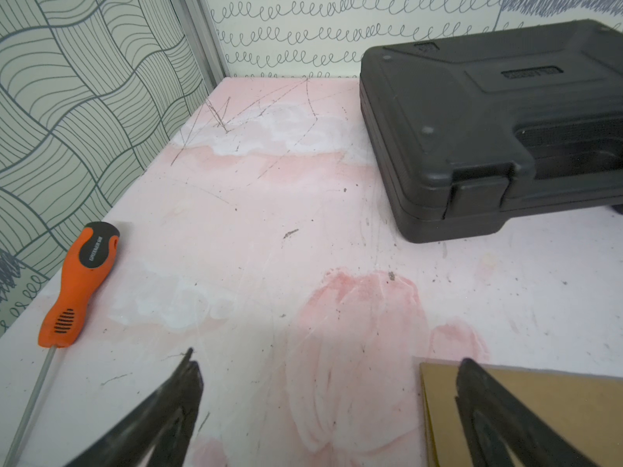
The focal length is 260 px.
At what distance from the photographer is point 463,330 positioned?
0.146 meters

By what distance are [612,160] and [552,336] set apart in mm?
127

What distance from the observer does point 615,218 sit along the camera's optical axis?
0.559 ft

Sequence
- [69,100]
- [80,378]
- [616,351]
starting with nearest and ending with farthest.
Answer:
[616,351] < [80,378] < [69,100]

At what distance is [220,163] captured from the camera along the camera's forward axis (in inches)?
10.76

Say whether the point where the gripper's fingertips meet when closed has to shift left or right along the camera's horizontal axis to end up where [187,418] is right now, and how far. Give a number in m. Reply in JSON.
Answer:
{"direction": "left", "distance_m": 0.048}

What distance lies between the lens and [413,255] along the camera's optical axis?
179 millimetres

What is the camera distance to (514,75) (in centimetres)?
17.8

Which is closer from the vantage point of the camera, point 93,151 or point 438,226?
point 438,226

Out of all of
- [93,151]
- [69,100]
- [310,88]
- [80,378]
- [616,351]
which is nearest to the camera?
[616,351]

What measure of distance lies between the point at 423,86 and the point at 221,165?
0.643ft

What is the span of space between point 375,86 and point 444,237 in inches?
4.84

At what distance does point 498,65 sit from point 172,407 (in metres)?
0.274

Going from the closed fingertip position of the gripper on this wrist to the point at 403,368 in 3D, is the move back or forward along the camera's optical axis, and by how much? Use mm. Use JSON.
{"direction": "forward", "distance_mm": 45}

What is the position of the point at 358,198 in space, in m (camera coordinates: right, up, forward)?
(0.039, 0.028, 0.216)

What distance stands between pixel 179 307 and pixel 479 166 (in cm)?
20.3

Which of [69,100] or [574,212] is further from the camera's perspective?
[69,100]

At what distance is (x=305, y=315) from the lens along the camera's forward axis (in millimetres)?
167

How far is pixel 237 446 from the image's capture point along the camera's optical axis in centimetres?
13.5

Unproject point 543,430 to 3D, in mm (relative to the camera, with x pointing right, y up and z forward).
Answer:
(57, -45, 61)

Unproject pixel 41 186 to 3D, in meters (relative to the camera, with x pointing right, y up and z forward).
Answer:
(-0.239, 0.040, 0.251)

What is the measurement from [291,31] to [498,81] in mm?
296

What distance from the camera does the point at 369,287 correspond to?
171 mm

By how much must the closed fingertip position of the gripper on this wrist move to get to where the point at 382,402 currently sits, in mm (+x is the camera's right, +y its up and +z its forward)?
(30, -33, 38)

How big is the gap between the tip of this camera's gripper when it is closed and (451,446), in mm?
76

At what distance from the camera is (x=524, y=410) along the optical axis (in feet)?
0.219
